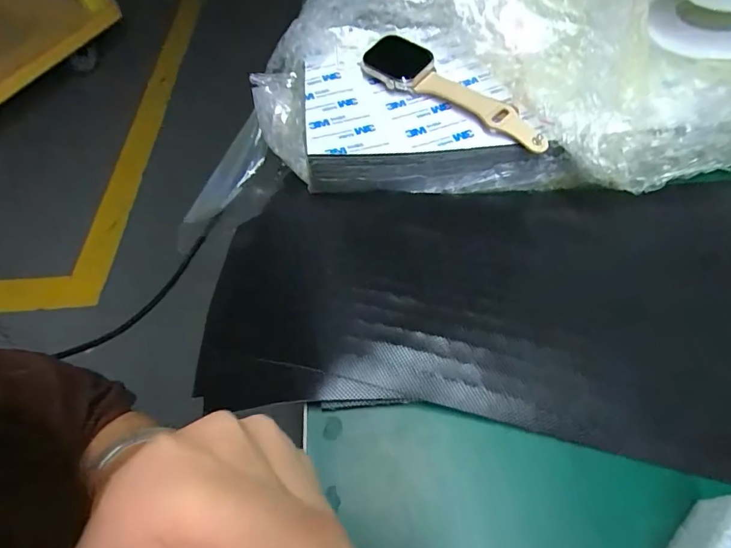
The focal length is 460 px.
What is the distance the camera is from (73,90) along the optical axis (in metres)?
1.509

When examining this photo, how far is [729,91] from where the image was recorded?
9.44 inches

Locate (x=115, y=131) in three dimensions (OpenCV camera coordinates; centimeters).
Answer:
(-82.5, -47.0, 150.2)

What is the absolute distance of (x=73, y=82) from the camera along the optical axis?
1530 mm

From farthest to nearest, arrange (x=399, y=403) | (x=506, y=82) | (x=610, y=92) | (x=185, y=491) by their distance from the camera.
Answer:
(x=506, y=82) → (x=610, y=92) → (x=399, y=403) → (x=185, y=491)

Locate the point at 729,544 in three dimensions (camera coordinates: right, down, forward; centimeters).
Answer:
(12.1, 9.0, 15.2)

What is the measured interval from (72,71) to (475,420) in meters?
1.780

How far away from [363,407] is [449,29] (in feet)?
0.839

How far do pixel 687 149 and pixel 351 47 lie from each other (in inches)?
8.37

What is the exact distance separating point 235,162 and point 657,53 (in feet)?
1.037

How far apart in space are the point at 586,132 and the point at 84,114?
5.704 feet

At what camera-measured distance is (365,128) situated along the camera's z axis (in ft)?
0.910

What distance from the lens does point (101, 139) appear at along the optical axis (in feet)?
5.120

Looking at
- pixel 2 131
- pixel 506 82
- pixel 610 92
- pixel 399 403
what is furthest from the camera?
pixel 2 131

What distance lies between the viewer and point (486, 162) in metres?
0.274

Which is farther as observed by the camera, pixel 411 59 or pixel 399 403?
pixel 411 59

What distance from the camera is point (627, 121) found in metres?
0.251

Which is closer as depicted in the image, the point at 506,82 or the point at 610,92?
the point at 610,92

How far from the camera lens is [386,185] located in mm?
288

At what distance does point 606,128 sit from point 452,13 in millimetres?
119

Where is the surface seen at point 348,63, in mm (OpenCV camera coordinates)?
(-11, -142, 307)

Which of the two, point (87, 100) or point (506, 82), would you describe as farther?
point (87, 100)

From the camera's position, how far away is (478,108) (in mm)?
272
